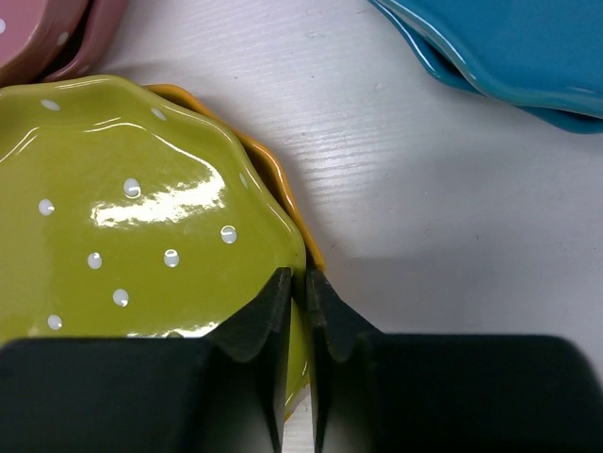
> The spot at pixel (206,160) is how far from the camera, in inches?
6.5 inches
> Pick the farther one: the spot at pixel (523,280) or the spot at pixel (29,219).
the spot at pixel (29,219)
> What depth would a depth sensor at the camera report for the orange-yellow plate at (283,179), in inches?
6.3 inches
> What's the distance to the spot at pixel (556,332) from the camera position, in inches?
6.2 inches
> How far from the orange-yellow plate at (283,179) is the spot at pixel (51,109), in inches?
4.4 inches
